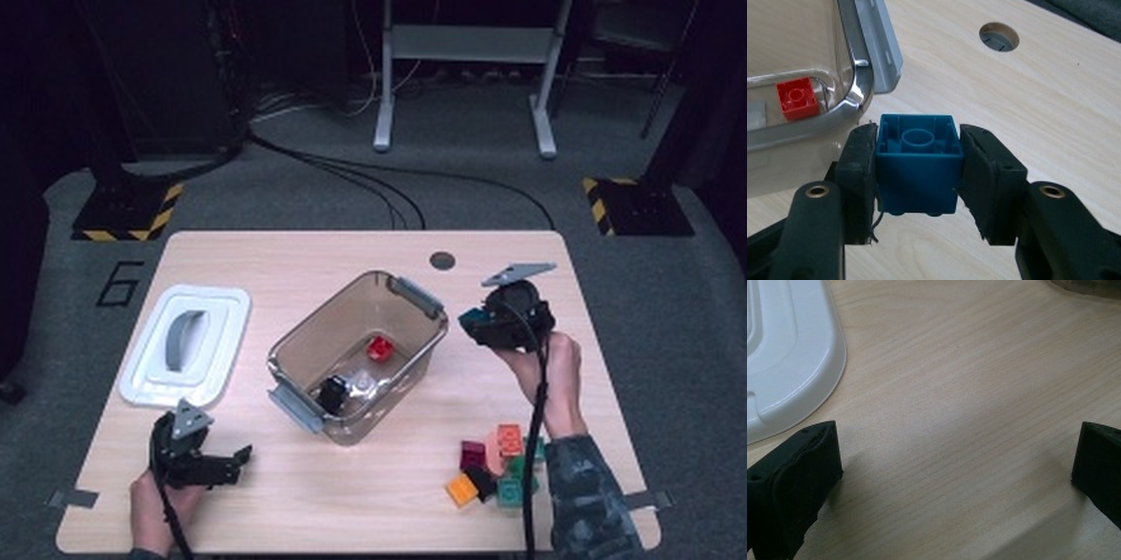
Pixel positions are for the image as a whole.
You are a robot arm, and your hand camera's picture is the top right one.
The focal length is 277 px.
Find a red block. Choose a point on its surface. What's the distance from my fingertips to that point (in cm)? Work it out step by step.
Where the fingertips would meet: at (916, 143), depth: about 11.2 cm
Red block: at (798, 99), depth: about 26.5 cm
Forward = object depth - fingertip depth = 26.5 - 11.2 = 15.3 cm
Right of the fingertips: about -10.1 cm
Down from the fingertips: about -3.4 cm
Distance = sqrt(forward^2 + right^2 + down^2) = sqrt(15.3^2 + (-10.1)^2 + (-3.4)^2) = 18.6 cm
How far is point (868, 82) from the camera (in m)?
0.139
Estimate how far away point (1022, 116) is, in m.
0.288
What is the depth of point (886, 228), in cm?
23.1
